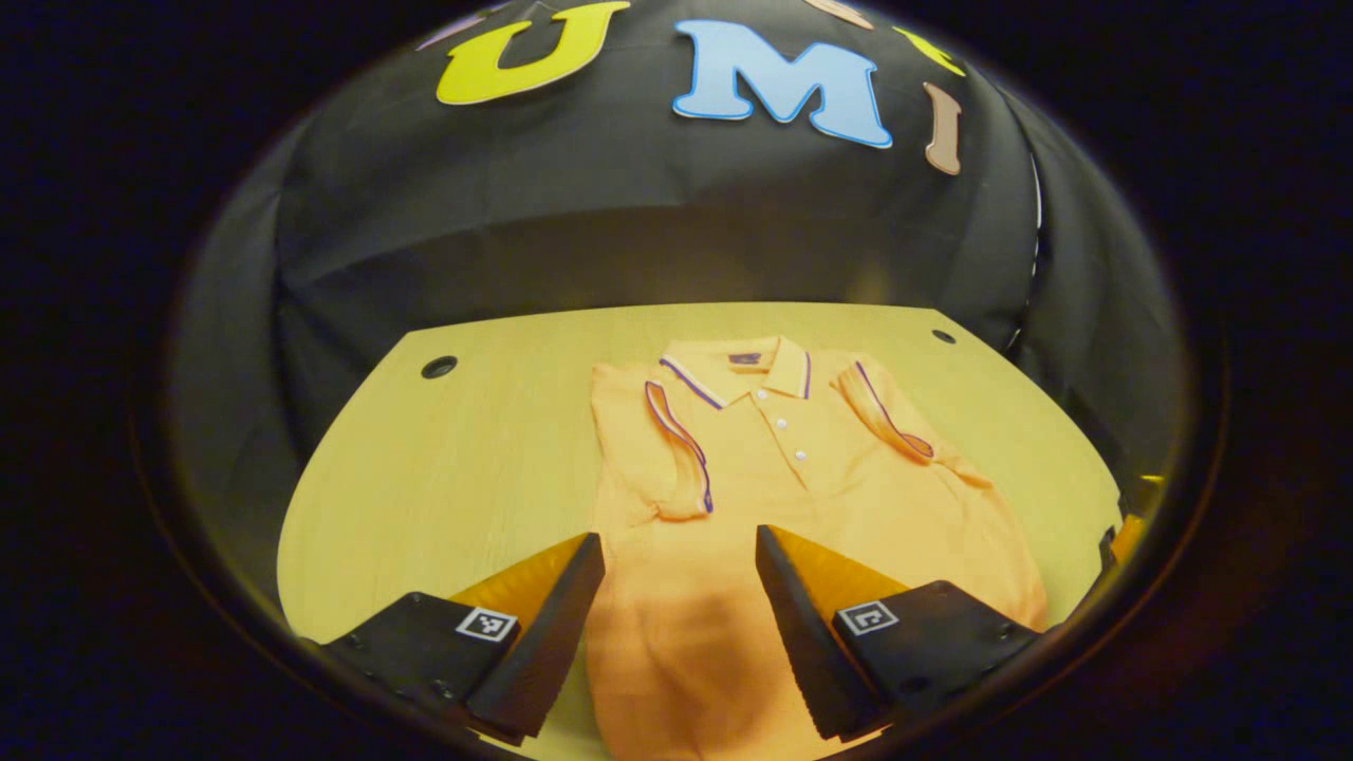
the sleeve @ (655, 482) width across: 8.4 centimeters.
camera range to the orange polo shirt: 31.2 centimeters.
